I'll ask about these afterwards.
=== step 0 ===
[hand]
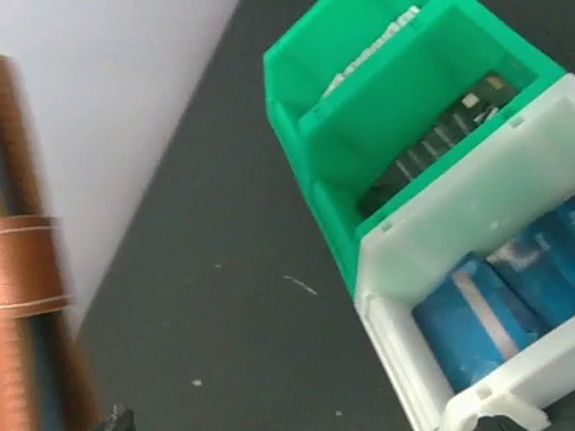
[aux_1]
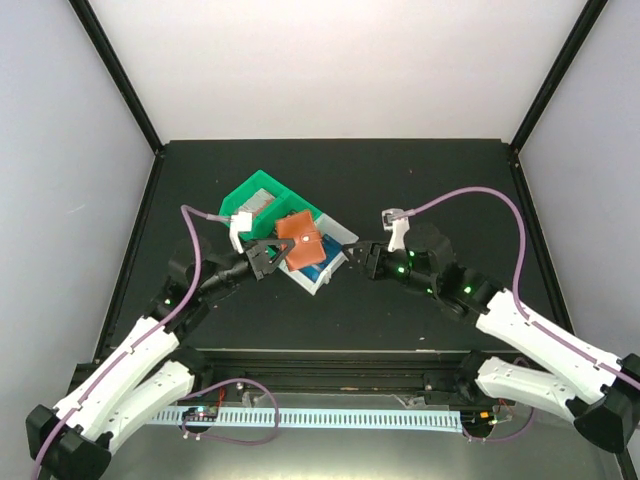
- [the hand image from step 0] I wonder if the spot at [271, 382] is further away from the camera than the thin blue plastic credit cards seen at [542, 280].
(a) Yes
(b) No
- a
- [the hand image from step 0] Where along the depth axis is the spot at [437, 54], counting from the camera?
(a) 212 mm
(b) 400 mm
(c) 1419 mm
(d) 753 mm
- b
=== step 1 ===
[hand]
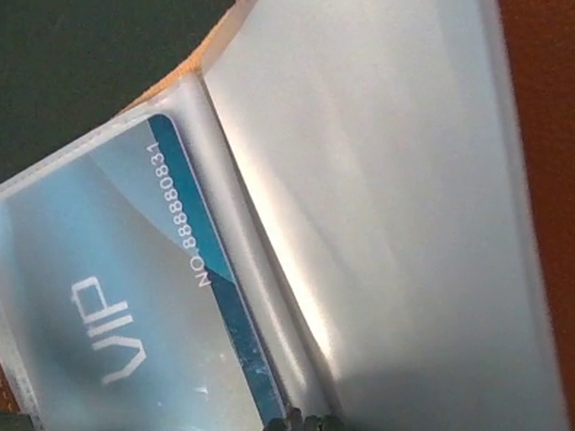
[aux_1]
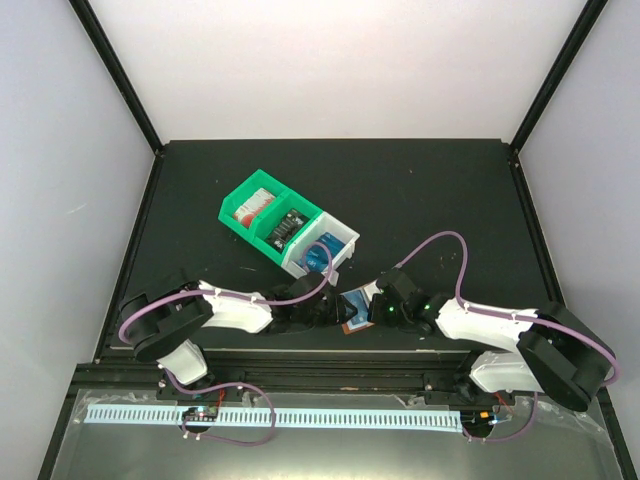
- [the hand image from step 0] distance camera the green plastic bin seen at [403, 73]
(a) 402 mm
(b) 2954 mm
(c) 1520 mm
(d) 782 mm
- a
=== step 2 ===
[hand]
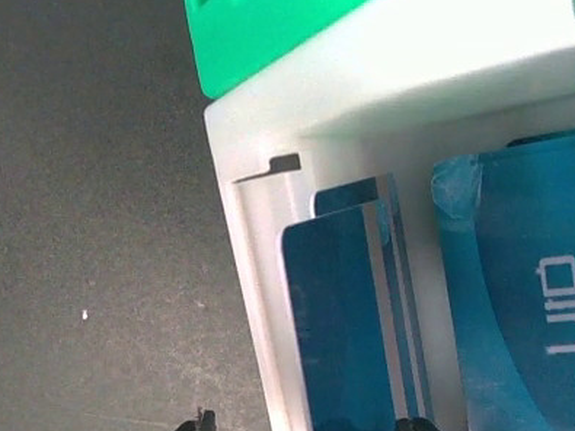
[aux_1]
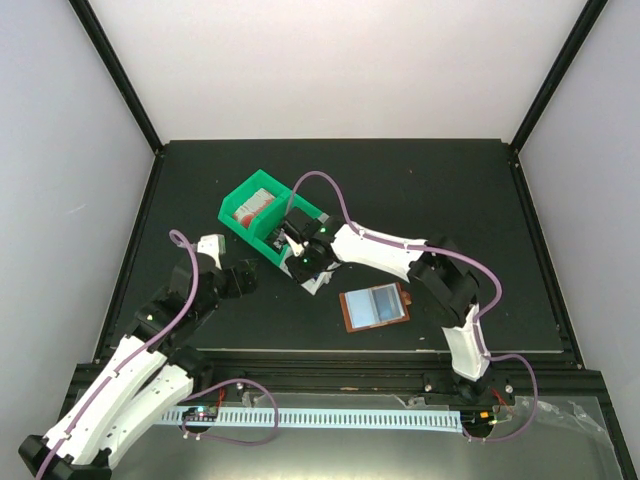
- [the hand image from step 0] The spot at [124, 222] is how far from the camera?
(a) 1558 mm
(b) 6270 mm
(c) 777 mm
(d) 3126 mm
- c
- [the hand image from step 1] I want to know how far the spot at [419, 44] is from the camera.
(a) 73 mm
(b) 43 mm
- a
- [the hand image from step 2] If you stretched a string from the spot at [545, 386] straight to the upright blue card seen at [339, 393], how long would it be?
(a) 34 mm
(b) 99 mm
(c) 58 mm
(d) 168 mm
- c
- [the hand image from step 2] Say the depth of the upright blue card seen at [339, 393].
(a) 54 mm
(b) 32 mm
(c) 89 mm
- c
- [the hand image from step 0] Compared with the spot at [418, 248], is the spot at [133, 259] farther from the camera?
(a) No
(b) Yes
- b
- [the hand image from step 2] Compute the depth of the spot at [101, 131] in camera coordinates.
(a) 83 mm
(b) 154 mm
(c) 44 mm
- b
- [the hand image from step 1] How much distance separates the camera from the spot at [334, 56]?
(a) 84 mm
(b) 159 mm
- a
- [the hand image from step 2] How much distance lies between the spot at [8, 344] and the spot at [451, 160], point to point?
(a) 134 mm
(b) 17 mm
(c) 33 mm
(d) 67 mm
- a
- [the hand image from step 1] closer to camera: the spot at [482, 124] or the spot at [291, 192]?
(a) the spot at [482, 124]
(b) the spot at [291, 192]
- a
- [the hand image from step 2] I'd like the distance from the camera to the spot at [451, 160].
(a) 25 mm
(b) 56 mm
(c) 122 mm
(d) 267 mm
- c
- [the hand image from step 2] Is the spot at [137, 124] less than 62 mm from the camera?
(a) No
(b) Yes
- a
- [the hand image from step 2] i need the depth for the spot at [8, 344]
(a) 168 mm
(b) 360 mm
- a
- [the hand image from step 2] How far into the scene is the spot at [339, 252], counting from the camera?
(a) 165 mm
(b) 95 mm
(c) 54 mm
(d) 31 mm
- b
